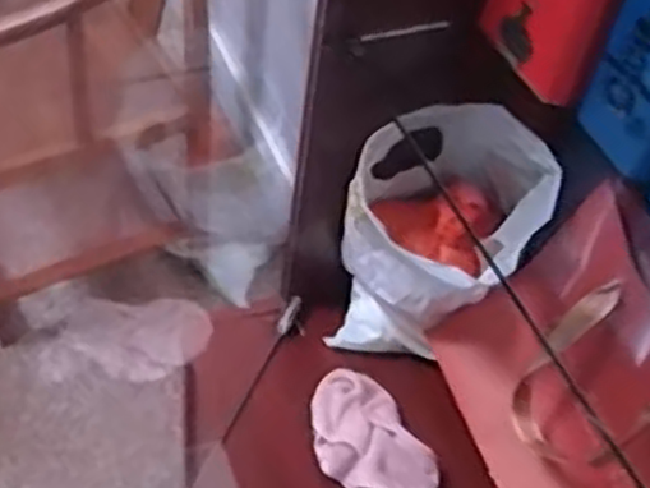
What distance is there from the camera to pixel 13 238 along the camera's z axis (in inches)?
67.57

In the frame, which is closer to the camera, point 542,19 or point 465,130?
point 542,19

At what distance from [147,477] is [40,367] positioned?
0.852 ft

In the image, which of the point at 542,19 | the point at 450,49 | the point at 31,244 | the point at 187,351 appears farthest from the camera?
the point at 31,244

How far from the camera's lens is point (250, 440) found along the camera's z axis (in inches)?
33.96

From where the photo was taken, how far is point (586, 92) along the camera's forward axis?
66.1 centimetres

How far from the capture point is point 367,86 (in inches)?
32.08

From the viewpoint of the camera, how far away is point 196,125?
1390 mm

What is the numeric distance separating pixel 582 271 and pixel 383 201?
21.4cm

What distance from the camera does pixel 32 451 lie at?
1.403 m

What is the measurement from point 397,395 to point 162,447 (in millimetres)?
723

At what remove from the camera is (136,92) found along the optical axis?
142.7 centimetres

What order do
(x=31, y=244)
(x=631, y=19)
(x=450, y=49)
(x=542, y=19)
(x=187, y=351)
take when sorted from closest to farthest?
(x=631, y=19) < (x=542, y=19) < (x=450, y=49) < (x=187, y=351) < (x=31, y=244)

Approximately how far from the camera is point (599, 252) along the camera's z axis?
712 millimetres

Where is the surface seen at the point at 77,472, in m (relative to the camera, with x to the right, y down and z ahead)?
(-0.391, 0.362, 1.386)

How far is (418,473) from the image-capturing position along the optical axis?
81.7cm

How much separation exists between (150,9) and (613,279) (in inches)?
40.05

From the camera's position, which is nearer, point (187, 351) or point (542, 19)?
point (542, 19)

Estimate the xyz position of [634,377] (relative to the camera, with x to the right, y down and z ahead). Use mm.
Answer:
(232, 102, 738)

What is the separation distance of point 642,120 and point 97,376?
42.29 inches

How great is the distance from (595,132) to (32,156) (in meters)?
0.906

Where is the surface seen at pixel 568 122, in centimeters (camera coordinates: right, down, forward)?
(18.1, -9.3, 71.2)

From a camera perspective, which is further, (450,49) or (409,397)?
(409,397)
